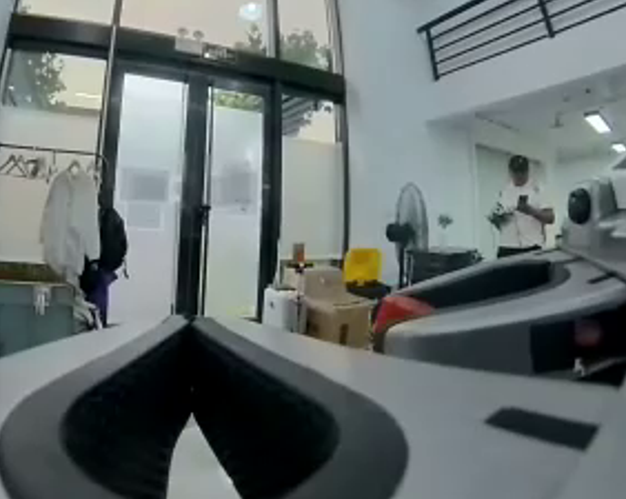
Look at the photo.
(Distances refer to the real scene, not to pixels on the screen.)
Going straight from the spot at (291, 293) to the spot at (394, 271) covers 4.2 feet.
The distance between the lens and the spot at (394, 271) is 12.3 feet.
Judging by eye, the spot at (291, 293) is 9.8 feet from the camera.
